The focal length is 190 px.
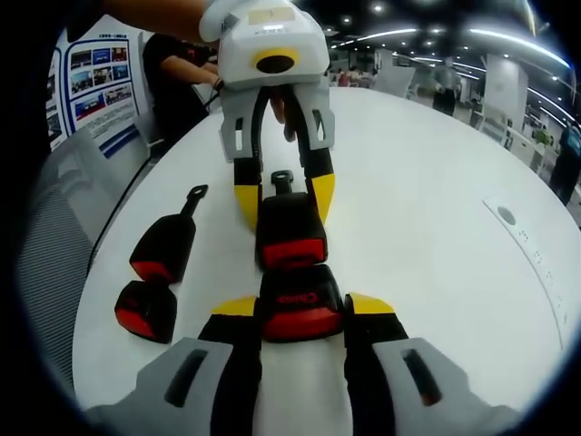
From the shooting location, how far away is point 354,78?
313.6 cm

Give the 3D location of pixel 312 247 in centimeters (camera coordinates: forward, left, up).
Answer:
(13.0, -1.1, -2.2)

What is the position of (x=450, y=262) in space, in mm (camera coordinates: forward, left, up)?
(132, -144, -45)

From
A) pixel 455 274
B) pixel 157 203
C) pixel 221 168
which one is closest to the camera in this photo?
pixel 455 274

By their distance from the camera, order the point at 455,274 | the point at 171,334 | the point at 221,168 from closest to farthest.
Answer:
the point at 171,334 → the point at 455,274 → the point at 221,168

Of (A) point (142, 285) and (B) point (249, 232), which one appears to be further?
(B) point (249, 232)

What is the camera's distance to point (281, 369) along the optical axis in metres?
0.09

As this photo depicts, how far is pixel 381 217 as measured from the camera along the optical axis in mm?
185

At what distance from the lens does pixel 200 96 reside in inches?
28.41

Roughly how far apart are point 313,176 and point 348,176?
0.338ft

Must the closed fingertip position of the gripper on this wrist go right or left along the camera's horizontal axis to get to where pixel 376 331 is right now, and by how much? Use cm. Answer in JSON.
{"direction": "right", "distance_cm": 3.1}

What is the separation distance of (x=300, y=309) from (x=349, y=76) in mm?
4373

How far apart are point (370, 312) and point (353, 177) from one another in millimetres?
195

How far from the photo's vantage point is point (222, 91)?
0.13 meters

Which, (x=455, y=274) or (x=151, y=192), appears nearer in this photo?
(x=455, y=274)

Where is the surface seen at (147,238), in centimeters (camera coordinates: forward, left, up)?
(13.7, 13.7, -2.2)

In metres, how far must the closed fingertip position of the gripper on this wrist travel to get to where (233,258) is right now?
0.07

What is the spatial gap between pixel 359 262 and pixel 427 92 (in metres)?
5.54

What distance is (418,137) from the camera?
14.31 inches

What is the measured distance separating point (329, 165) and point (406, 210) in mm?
106

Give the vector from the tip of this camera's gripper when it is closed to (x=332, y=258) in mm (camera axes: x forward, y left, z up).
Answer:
(27, -26, 26)

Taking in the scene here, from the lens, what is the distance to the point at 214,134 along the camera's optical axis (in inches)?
18.80

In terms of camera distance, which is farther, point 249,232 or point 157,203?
point 157,203

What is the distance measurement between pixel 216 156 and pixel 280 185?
20.5 cm

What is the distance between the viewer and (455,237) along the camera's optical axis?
0.15 meters

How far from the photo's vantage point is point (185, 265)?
0.15 meters

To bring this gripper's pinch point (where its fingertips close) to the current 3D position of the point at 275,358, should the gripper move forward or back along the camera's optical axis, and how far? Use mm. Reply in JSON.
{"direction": "back", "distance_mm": 31}
